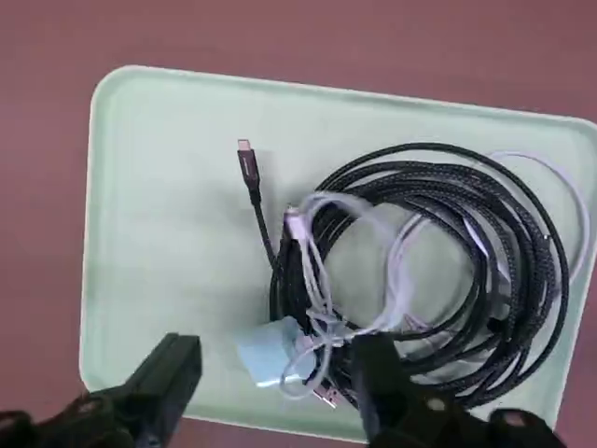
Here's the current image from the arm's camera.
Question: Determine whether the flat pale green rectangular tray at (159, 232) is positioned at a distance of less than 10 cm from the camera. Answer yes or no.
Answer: no

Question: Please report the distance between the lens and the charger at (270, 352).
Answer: The range from the camera to the charger at (270, 352) is 26.9 cm.

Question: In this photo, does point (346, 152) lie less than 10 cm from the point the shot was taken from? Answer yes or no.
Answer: no

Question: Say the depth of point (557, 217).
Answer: Measured from the camera, point (557, 217) is 26.5 cm away.

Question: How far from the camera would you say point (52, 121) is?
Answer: In camera coordinates, point (52, 121) has a depth of 27.4 cm.

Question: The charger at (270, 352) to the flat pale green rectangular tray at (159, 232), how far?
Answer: The Euclidean distance from the charger at (270, 352) to the flat pale green rectangular tray at (159, 232) measures 12.6 cm.

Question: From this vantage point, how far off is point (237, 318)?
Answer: Looking through the camera, point (237, 318) is about 28.6 cm away.

